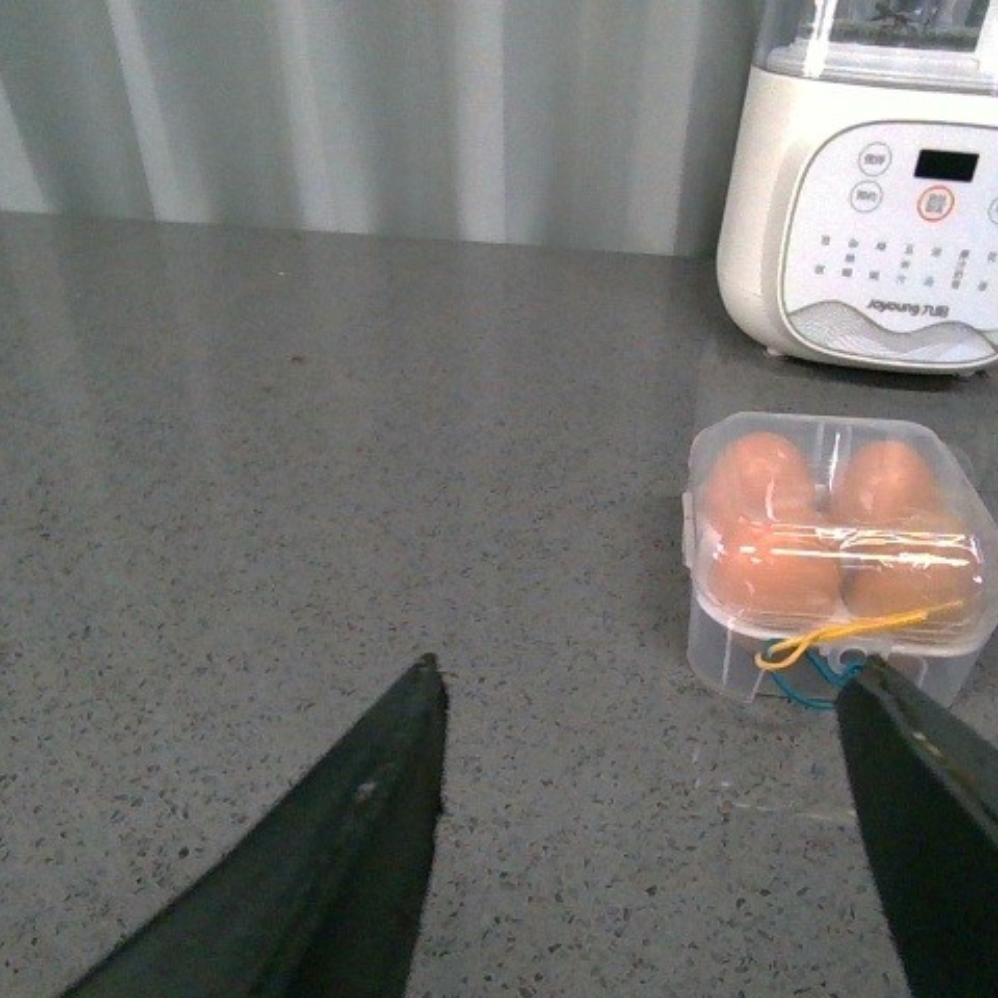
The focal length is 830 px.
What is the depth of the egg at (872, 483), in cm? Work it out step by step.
Real size: about 3.6 cm
Opposite edges: (834, 483), (936, 483)
Size in pixels = 936 - 834 = 102 px
Distance = focal length * real size / size in pixels = 830 * 3.6 / 102 = 29.3 cm
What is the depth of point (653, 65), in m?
0.686
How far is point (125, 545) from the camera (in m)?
0.347
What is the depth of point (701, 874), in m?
0.232
